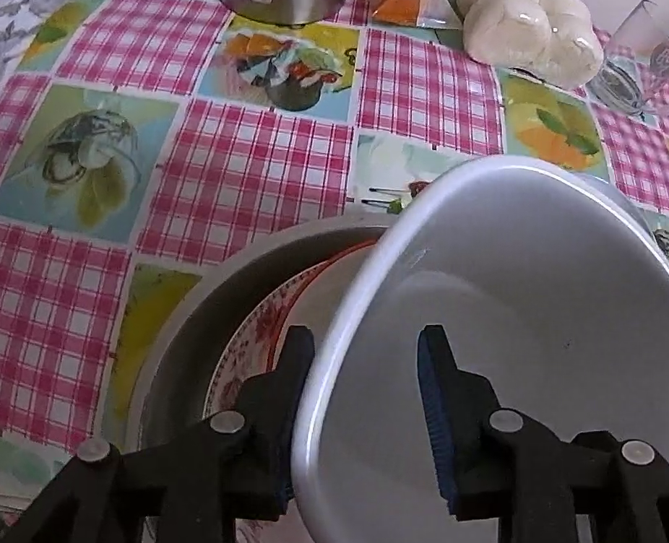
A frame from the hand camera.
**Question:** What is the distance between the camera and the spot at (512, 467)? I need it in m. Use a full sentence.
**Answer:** The distance between the lens and the spot at (512, 467) is 0.07 m.

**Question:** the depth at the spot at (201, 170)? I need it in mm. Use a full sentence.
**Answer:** Seen from the camera, the spot at (201, 170) lies at a depth of 276 mm.

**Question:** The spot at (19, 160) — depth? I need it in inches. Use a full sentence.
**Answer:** Looking through the camera, the spot at (19, 160) is about 10 in away.

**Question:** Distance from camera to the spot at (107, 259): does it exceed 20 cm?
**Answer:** Yes.

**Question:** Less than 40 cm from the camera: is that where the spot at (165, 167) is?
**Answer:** Yes.

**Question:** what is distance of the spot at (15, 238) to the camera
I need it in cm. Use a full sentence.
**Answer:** Seen from the camera, the spot at (15, 238) lies at a depth of 23 cm.

